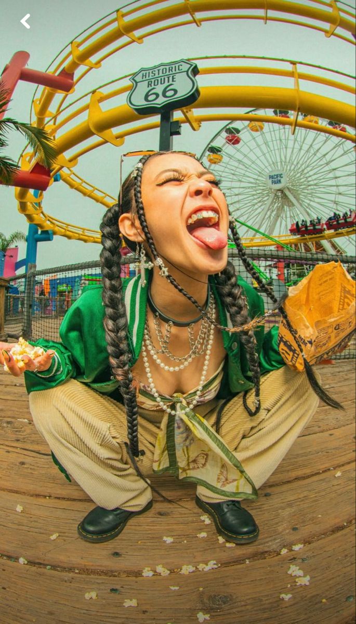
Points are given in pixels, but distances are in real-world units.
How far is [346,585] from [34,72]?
1.75 meters

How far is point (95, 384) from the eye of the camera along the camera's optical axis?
1.00m

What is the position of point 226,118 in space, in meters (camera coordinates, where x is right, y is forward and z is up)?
(0.70, 4.80, 2.79)

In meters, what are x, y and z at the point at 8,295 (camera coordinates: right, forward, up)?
(-2.10, 4.12, 0.21)

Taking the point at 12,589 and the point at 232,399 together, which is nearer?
the point at 12,589

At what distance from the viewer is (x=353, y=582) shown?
79 cm

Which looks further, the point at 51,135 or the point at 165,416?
the point at 51,135

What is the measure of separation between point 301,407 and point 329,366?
94.0 inches

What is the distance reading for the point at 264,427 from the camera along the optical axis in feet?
3.45

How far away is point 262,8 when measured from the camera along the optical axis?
208 centimetres

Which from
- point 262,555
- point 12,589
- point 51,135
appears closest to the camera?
point 12,589

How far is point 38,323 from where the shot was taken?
14.0ft

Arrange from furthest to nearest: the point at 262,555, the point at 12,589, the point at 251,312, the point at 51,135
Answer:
the point at 51,135 > the point at 251,312 > the point at 262,555 > the point at 12,589

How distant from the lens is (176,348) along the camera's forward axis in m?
1.01

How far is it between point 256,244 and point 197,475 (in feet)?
50.9

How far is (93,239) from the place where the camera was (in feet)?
35.2

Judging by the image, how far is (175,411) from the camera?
1029 mm

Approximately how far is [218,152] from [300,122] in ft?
26.7

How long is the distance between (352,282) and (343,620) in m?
0.74

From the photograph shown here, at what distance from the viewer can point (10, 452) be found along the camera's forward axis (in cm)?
144

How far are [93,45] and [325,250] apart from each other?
15666 mm

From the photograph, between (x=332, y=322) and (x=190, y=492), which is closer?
(x=332, y=322)

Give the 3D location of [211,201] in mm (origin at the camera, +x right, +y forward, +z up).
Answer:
(83, 837, 277)
